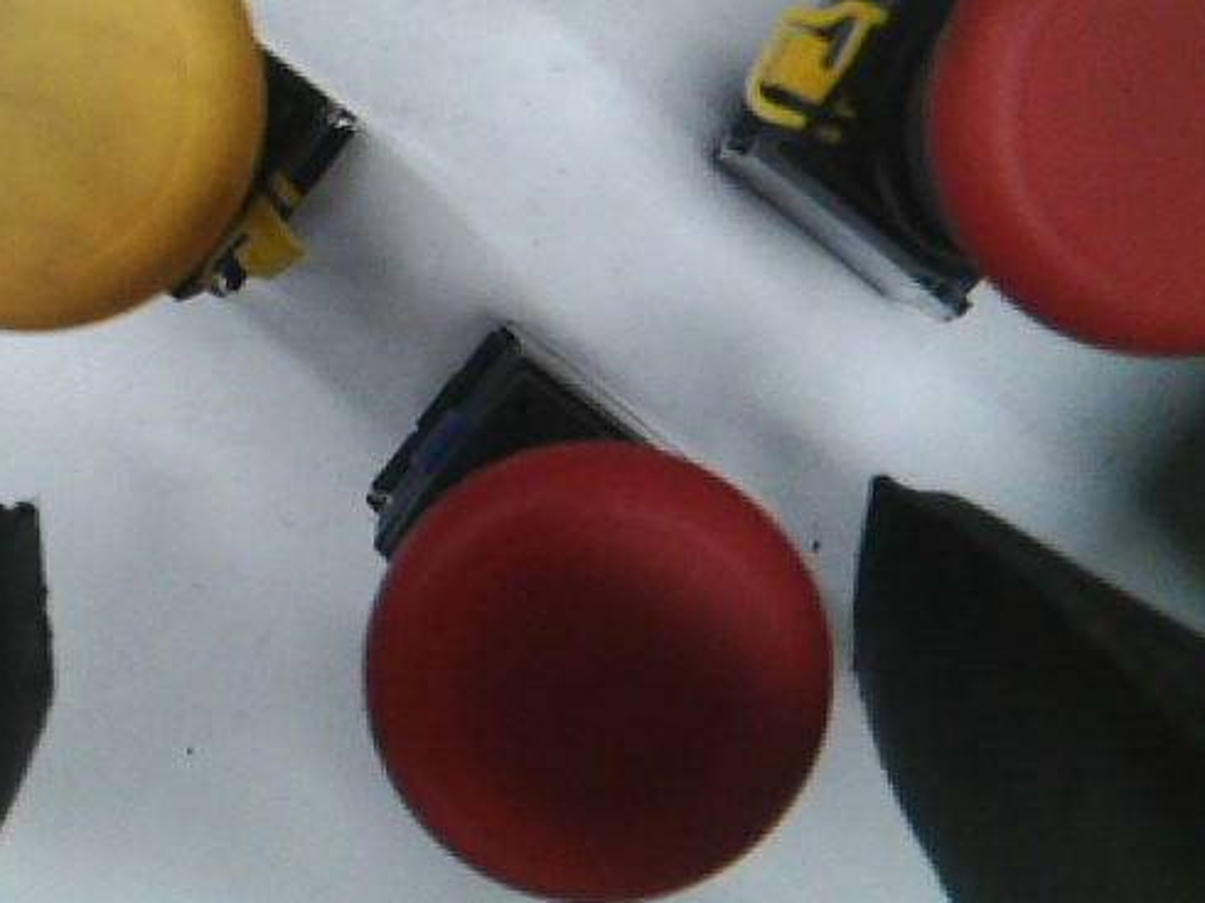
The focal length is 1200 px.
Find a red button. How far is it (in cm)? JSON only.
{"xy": [598, 650], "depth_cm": 9.7}
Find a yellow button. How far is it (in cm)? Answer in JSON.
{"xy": [23, 97], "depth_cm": 9.3}
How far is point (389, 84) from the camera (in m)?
0.17
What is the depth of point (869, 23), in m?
0.13
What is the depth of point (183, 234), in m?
0.10
